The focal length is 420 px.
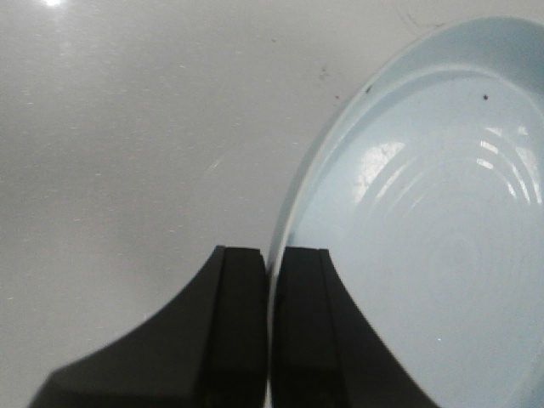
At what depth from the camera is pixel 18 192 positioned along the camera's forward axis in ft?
0.683

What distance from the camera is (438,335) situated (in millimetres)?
163

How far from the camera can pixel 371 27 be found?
10.75 inches

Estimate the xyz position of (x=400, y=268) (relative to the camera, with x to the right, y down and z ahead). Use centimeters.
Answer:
(4.7, 3.0, 15.3)

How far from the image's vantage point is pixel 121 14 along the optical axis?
227 millimetres

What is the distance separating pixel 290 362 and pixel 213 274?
0.032 meters

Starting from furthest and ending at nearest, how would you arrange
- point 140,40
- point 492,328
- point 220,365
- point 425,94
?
1. point 140,40
2. point 492,328
3. point 425,94
4. point 220,365

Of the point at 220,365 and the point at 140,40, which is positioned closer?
the point at 220,365

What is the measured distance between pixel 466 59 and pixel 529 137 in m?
0.047

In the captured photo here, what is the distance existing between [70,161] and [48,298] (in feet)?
0.229

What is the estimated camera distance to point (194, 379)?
0.064m

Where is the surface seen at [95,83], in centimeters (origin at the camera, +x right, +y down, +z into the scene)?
(-9.3, -5.3, 22.1)

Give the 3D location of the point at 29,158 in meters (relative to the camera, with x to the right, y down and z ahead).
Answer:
(-0.122, -0.013, 0.210)

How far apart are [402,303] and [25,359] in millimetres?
181

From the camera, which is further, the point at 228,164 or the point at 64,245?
the point at 228,164

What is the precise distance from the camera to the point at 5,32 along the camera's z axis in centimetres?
21.0

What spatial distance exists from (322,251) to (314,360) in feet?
0.144

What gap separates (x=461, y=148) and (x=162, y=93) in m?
0.156

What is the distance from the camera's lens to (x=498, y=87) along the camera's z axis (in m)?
0.160

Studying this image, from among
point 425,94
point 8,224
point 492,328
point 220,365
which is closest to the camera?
point 220,365

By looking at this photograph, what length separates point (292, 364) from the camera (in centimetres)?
7.3

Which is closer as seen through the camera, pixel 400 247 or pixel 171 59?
pixel 400 247

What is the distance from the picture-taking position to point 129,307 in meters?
0.221
